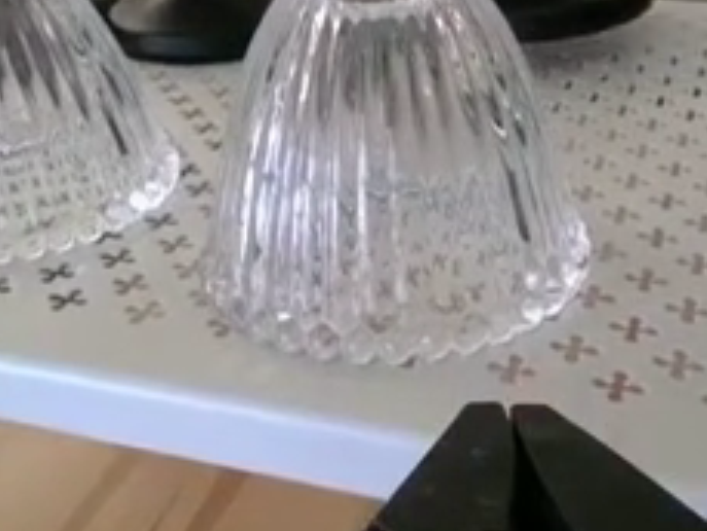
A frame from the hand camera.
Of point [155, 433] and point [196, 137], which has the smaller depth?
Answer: point [155, 433]
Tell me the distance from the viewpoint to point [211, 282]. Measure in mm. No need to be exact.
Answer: approximately 181 mm
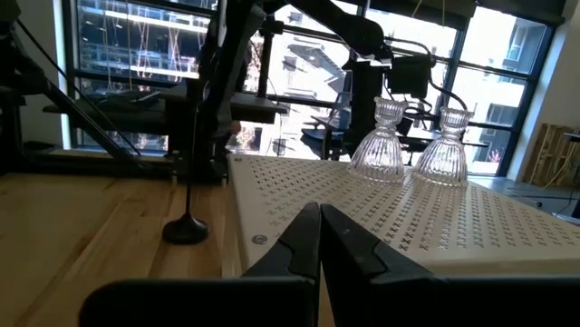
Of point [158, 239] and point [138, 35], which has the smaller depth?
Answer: point [158, 239]
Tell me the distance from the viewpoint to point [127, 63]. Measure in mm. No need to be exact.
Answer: approximately 3315 mm
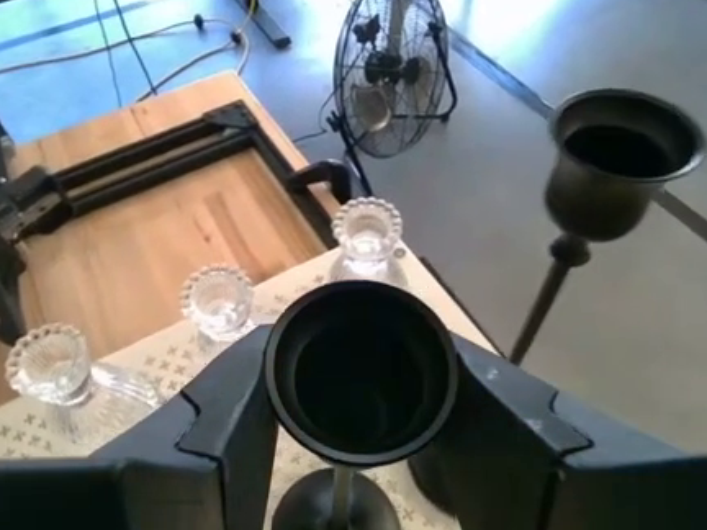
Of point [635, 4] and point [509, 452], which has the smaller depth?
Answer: point [509, 452]
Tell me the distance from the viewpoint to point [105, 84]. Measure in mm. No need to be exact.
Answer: approximately 2288 mm
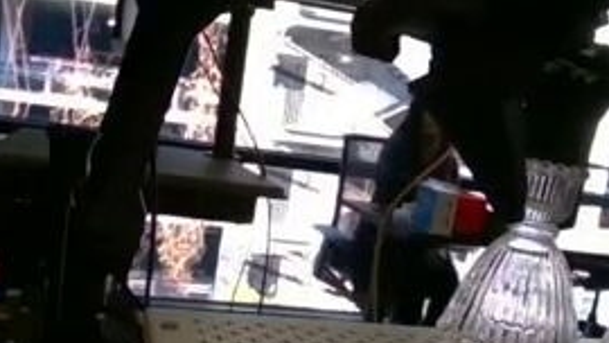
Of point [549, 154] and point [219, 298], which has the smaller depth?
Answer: point [549, 154]
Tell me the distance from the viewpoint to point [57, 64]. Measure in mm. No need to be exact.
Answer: approximately 3557 mm
